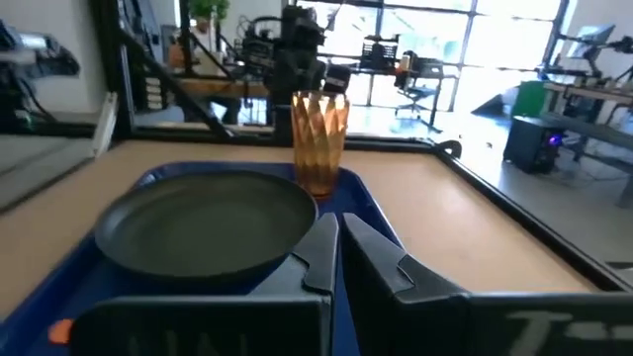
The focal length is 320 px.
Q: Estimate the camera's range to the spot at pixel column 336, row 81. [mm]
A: 593
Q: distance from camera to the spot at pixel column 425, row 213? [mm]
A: 531
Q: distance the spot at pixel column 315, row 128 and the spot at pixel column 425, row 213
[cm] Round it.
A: 23
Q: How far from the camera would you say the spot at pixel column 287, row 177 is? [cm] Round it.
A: 59
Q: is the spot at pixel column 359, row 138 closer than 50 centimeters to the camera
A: no
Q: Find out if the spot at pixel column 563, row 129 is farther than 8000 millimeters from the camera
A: no
